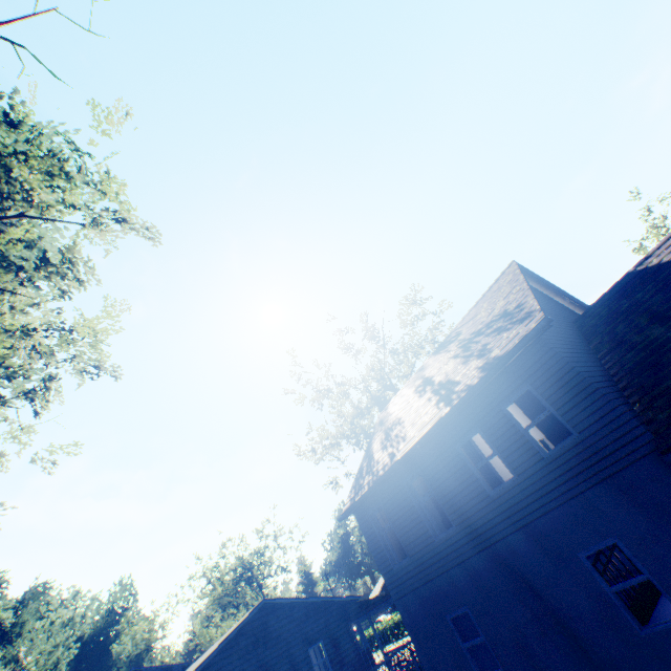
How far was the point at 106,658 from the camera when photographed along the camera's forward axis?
74250 millimetres

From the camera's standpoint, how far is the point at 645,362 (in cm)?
843

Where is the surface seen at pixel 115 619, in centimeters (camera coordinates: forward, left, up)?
(7675, 5025, -6488)

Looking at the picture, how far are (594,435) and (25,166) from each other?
1511 centimetres

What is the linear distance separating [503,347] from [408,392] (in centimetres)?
782

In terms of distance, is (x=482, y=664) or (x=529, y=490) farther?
(x=482, y=664)

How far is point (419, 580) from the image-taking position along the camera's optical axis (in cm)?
1135

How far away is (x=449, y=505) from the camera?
10.6 meters

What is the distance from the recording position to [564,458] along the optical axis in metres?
8.24

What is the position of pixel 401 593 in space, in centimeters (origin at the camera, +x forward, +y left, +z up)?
(1194, -233, -920)

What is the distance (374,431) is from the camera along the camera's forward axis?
60.5 ft

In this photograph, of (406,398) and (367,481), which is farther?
(406,398)

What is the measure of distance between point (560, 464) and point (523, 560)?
285 cm

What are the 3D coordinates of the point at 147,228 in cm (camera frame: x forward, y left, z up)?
(1123, 630, 360)

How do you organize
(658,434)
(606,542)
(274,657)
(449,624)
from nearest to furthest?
(658,434), (606,542), (449,624), (274,657)

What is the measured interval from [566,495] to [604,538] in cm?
101

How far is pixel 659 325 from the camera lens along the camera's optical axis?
873 cm

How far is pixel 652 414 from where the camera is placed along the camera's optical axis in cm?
738

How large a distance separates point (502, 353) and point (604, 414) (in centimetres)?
261

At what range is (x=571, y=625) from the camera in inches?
314

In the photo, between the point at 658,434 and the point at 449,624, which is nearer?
the point at 658,434

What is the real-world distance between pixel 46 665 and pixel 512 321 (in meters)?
59.3

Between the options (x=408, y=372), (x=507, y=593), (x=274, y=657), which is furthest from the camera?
(x=408, y=372)
